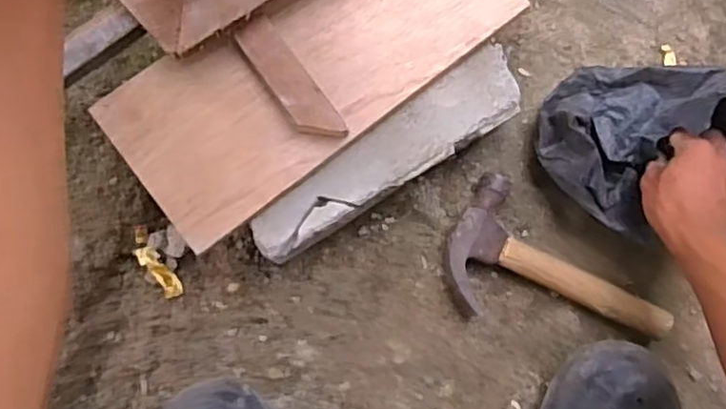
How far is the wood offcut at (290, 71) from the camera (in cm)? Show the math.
Opposite edges: (245, 22), (334, 138)
Physical size: about 11.6 cm
Size in pixels = sqrt((334 - 245)^2 + (138 - 22)^2) = 146 px
Focal length: about 670 px
Distance from the camera = focal length * physical size / size in pixels = 670 * 11.6 / 146 = 53.2 cm
